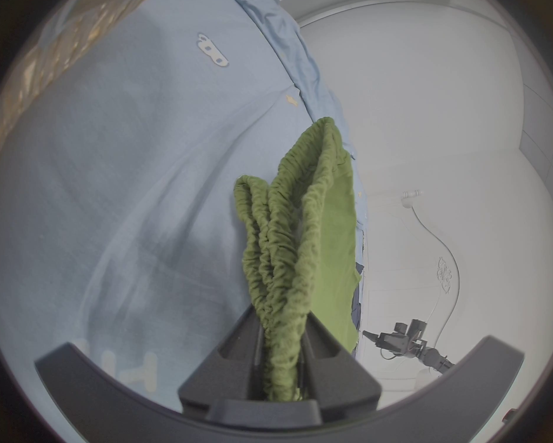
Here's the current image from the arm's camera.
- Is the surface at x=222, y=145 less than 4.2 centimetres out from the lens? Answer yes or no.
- no
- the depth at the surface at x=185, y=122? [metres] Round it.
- Close to 0.08 metres.
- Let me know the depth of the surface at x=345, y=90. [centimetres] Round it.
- Close to 96 centimetres.
